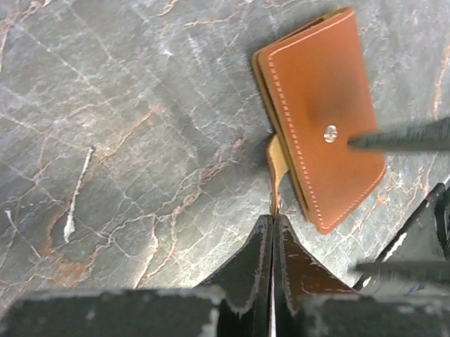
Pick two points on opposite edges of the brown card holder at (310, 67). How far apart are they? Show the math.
True size ≈ 10.9 cm
Edge pixels: (306, 25), (334, 228)
Apparent size = sqrt((334 - 306)^2 + (228 - 25)^2) = 205 px
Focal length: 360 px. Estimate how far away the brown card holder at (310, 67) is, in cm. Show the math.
Depth = focal length * true size / apparent size = 360 * 10.9 / 205 = 19.1 cm
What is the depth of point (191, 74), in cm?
15.2
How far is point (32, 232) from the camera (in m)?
0.12
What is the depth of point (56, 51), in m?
0.12
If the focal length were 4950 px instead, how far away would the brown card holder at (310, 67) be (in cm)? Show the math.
Depth = focal length * true size / apparent size = 4950 * 10.9 / 205 = 263.2 cm
